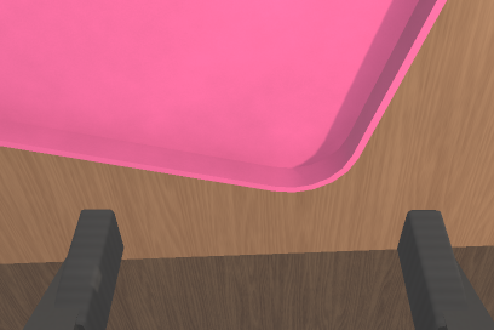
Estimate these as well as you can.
1. Are you pointing at the surface at column 200, row 35 closely enough that the miss is under 1 inch?
No
2. What's the remaining forward stroke to the surface at column 200, row 35? Reply in plain English.
In the pointing direction, the distance still to close between the jaws and the surface at column 200, row 35 is 7 inches.
